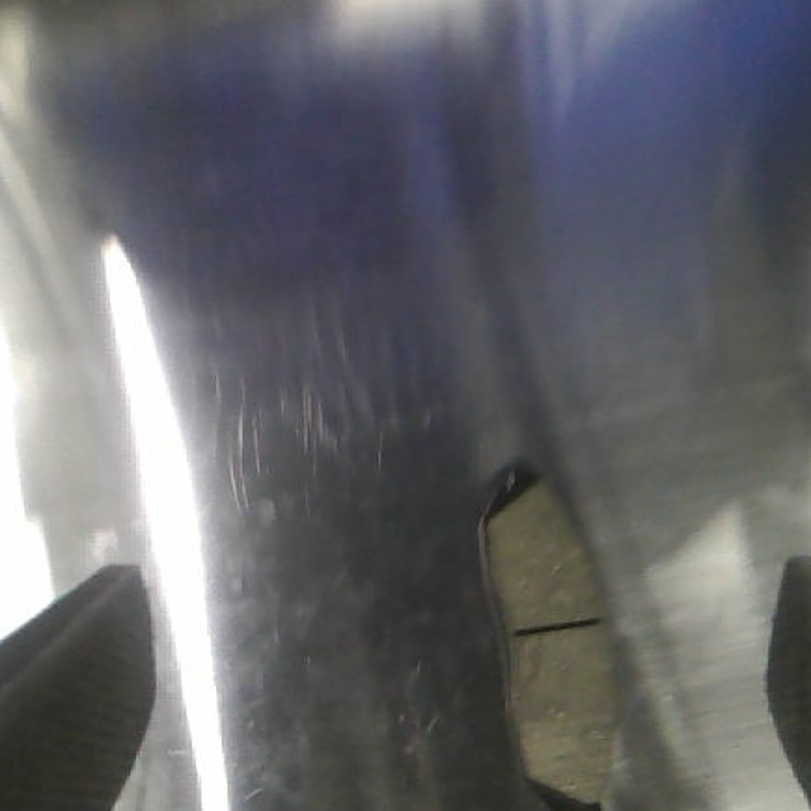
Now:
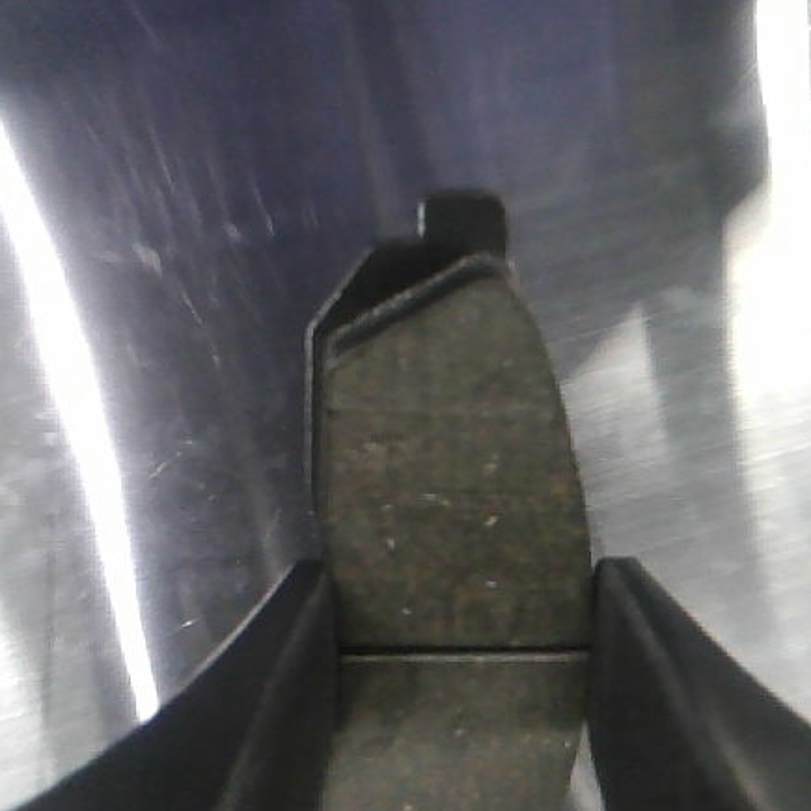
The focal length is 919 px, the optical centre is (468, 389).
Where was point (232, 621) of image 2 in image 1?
[374, 759]
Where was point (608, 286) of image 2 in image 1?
[712, 483]
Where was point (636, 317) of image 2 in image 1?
[738, 510]
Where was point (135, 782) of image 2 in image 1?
on the gripper
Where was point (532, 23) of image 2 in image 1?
[647, 267]
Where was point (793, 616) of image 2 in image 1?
out of view
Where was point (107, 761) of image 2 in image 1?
on the gripper
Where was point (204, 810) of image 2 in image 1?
on the gripper
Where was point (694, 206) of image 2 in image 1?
[787, 419]
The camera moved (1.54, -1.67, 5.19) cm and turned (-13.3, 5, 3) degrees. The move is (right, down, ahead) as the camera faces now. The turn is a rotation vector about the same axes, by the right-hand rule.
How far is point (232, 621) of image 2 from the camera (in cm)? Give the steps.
Same point in image 1: (374, 759)
Lens distortion: small
Without the rotation = (374, 759) rotated by (13.3, -5, -3) degrees = (313, 537)
Parallax in y = 537 - 621 = -84 px
Pixels from centre = 537 - 389 = 148 px
Depth = (focal length * move down - pixels from centre * move ahead) / parallax = (919 * (-1.67) - 148 * 5.19) / (-84) = (-1534.73 - 768.12) / (-84) = -2302.85 / (-84) = 27.4 cm
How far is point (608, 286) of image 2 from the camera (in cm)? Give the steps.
Same point in image 1: (712, 483)
Lens distortion: small
Without the rotation = (712, 483) rotated by (13.3, -5, -3) degrees = (627, 258)
Parallax in y = 258 - 286 = -28 px
Pixels from centre = 258 - 389 = -131 px
Depth = (focal length * move down - pixels from centre * move ahead) / parallax = (919 * (-1.67) - (-131) * 5.19) / (-28) = (-1534.73 - (-679.89)) / (-28) = -854.84 / (-28) = 30.5 cm
